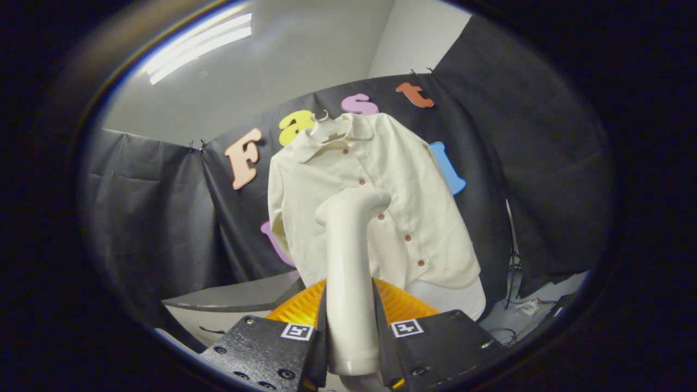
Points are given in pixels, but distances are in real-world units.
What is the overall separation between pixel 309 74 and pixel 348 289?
8.378ft

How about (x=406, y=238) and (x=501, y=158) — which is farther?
(x=501, y=158)

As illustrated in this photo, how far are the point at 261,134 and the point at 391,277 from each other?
988 millimetres

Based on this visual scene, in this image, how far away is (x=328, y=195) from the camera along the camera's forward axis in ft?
1.361

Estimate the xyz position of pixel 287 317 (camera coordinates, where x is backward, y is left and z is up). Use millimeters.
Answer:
(-79, 38, -77)

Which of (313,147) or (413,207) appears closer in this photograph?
(413,207)

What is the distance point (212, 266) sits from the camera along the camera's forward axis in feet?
1.898

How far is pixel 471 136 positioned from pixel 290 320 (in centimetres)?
108.3

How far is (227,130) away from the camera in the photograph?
0.876 m

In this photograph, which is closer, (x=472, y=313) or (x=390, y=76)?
(x=472, y=313)

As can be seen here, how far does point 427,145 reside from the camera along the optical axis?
1.487ft

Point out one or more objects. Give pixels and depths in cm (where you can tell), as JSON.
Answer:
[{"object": "garment steamer", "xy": [348, 261]}, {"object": "shirt", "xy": [407, 196], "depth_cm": 40.4}, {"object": "hanger", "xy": [323, 126]}]

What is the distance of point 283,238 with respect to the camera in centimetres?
40.0

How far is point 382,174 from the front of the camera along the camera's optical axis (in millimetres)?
432

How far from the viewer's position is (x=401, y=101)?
2.910 ft

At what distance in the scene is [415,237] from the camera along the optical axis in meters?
0.381

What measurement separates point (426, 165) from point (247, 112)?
235.0cm

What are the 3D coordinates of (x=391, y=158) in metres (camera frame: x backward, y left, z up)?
(-0.442, -0.102, 0.132)
